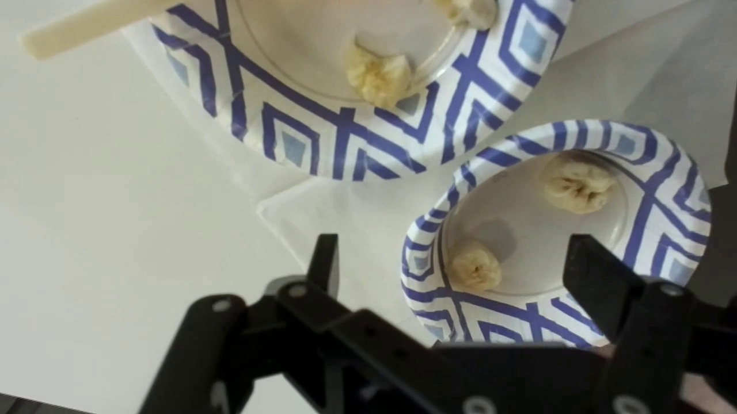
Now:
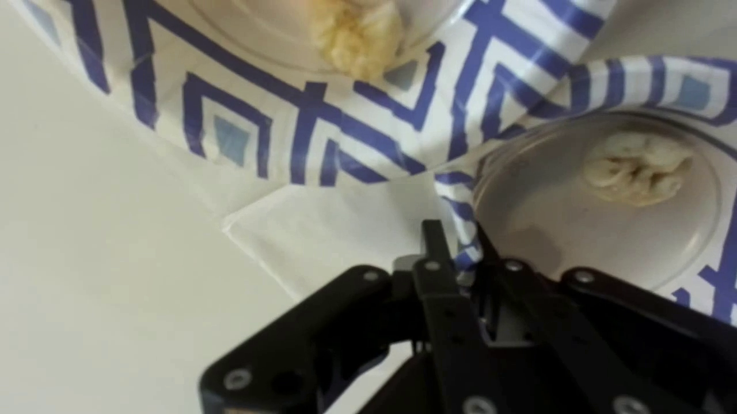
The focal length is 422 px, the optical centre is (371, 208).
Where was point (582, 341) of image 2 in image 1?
on the gripper
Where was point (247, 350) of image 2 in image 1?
on the gripper
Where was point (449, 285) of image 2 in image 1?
on the gripper
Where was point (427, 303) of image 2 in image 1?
on the gripper
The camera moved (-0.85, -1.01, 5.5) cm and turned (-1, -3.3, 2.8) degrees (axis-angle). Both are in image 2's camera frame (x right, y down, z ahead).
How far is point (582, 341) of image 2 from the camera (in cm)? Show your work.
In image 1: it moves with the camera, so can't triangulate
Estimated depth ≈ 8.7 cm
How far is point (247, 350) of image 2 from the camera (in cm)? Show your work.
In image 1: it moves with the camera, so can't triangulate
Estimated depth ≈ 9.1 cm
